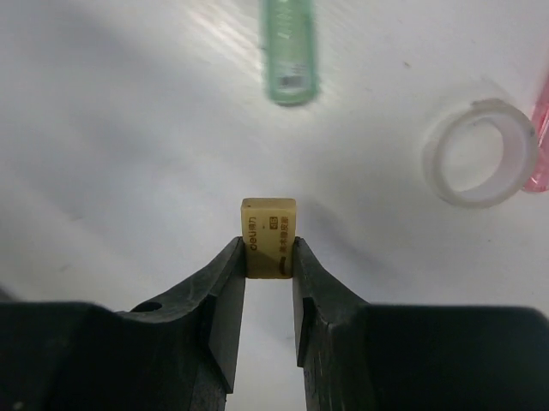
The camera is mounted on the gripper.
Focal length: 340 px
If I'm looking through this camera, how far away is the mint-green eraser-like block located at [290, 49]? approximately 0.170 meters
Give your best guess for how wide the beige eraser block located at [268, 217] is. approximately 0.020 meters
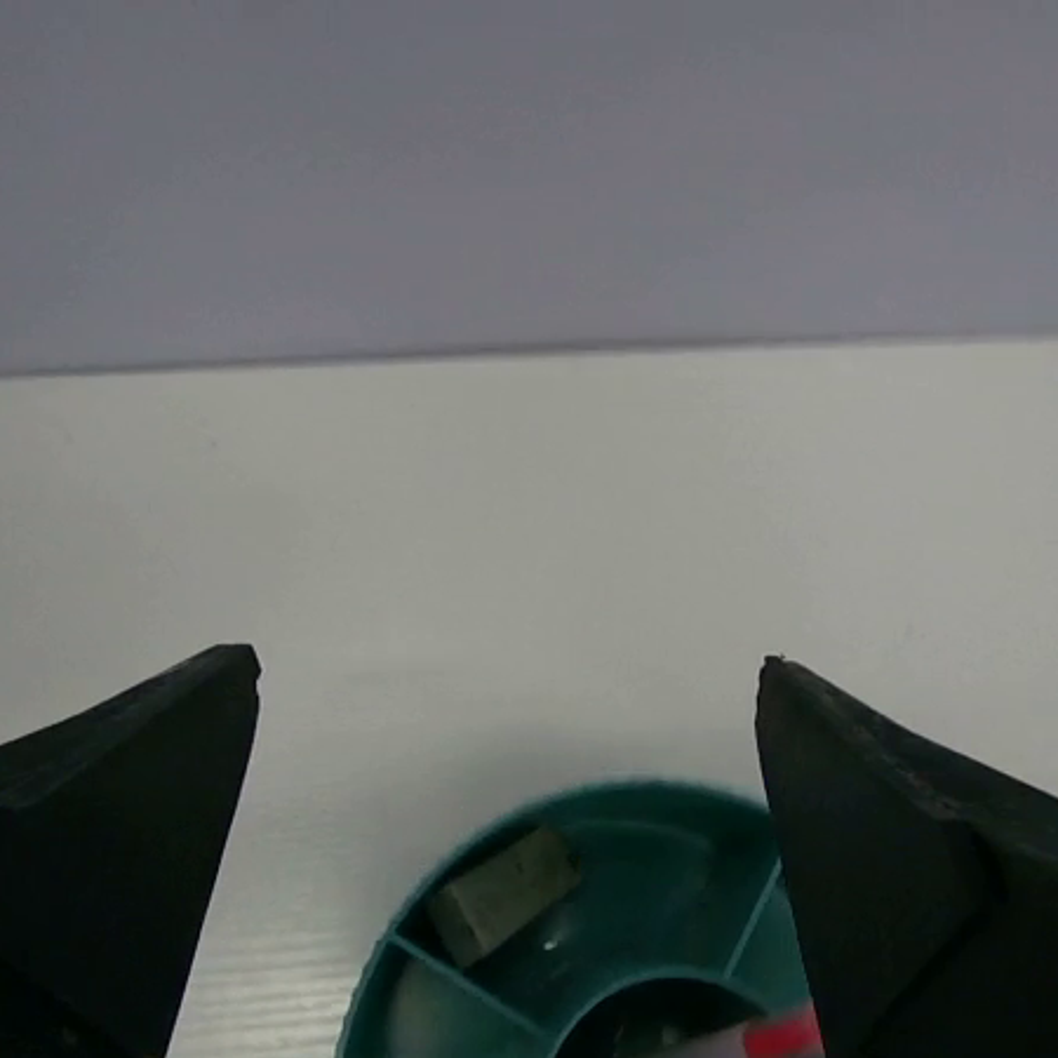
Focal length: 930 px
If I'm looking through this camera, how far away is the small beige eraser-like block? approximately 0.233 meters
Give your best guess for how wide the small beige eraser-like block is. approximately 0.019 meters
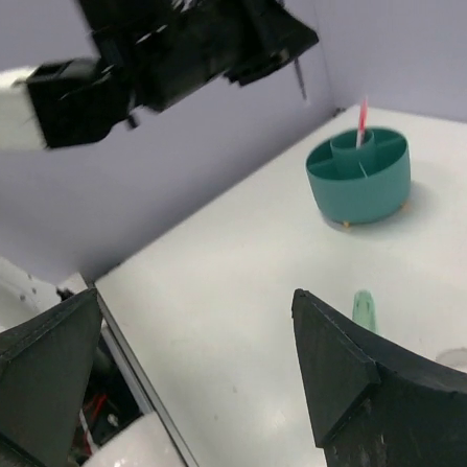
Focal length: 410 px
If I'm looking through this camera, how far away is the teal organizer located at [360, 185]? approximately 0.569 meters
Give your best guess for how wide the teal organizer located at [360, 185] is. approximately 0.141 meters
